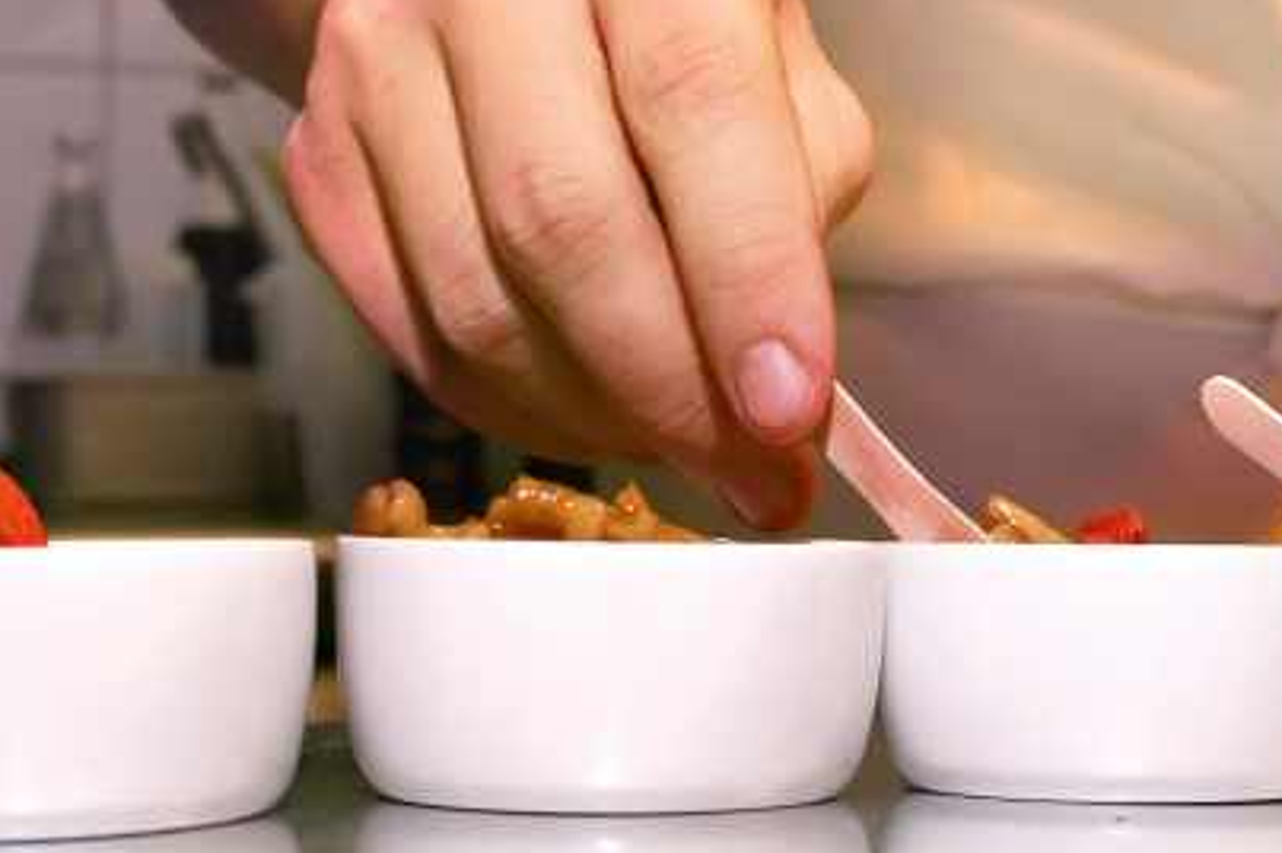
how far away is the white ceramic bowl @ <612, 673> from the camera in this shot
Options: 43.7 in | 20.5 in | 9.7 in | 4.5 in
20.5 in
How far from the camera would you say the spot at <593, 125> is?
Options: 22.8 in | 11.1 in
22.8 in
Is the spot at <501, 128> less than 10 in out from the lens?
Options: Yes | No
No
